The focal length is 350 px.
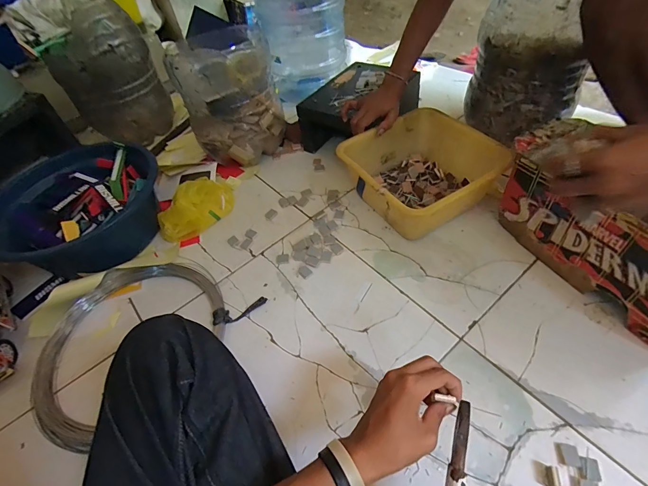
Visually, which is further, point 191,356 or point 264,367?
point 264,367

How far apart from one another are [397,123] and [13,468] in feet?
3.046

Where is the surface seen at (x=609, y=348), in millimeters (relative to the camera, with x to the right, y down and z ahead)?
(435, 160, 529)

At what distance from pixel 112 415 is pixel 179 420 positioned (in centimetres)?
7.4

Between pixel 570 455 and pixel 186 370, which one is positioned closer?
pixel 186 370

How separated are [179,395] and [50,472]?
408 mm

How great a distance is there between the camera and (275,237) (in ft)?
2.455

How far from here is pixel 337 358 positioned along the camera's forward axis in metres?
0.575

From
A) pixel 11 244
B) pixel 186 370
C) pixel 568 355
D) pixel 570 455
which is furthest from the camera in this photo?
pixel 11 244

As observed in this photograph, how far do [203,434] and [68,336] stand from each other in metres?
0.432

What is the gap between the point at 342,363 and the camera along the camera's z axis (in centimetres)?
56.8

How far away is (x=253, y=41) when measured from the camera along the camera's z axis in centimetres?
76.2

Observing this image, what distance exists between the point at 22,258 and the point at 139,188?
23.3cm

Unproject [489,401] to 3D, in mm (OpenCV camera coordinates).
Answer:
(241, 231, 506)

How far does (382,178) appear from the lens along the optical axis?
790mm

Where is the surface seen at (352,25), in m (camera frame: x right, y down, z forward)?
(0.160, -1.229, 1.968)

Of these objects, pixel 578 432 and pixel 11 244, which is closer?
pixel 578 432

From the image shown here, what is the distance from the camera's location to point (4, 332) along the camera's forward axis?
2.040 ft

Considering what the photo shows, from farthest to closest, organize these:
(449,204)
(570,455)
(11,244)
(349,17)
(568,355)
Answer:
(349,17) → (11,244) → (449,204) → (568,355) → (570,455)

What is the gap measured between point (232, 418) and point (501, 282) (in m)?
0.498

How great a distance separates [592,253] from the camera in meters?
0.539

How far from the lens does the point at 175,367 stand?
1.187 feet

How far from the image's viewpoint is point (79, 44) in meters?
0.866
